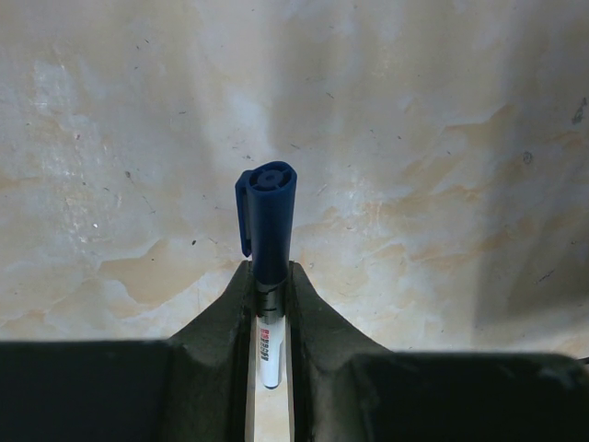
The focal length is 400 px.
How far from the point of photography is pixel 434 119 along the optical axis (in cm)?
15.8

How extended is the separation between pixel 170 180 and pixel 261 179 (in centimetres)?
6.8

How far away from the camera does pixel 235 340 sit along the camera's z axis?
0.079 m

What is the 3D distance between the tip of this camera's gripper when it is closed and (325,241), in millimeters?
35

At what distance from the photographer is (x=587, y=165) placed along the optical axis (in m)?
0.180

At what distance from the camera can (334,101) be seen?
0.148 meters

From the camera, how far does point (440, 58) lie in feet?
0.486

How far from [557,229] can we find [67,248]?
0.219 meters

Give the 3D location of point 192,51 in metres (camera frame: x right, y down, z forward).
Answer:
(-0.034, -0.057, 0.132)

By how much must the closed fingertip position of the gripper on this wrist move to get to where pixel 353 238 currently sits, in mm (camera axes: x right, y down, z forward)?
(34, -12, 26)

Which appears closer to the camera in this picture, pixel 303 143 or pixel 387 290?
pixel 303 143

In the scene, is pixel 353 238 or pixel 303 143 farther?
pixel 353 238

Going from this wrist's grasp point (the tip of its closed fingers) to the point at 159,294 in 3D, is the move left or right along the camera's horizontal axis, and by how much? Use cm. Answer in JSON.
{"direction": "left", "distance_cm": 5.1}

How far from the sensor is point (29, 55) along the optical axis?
124 millimetres

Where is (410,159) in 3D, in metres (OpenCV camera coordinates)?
(0.047, -0.025, 0.164)

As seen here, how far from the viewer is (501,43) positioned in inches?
5.88

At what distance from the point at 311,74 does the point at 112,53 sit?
6.8 cm

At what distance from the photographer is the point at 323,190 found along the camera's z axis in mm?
163

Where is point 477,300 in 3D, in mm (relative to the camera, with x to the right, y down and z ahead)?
(92, 40, 204)

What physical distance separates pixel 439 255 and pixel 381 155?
60 millimetres

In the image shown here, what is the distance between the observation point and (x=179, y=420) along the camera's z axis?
0.151 ft

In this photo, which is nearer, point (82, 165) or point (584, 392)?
point (584, 392)

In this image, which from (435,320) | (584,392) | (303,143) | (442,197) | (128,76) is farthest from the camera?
(435,320)

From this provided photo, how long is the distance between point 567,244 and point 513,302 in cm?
3.8

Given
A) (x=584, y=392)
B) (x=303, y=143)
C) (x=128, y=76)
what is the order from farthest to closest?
(x=303, y=143) → (x=128, y=76) → (x=584, y=392)

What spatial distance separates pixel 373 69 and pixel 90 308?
15.2cm

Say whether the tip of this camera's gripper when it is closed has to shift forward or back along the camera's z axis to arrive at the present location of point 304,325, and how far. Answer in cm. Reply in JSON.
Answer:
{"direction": "back", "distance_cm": 5.9}
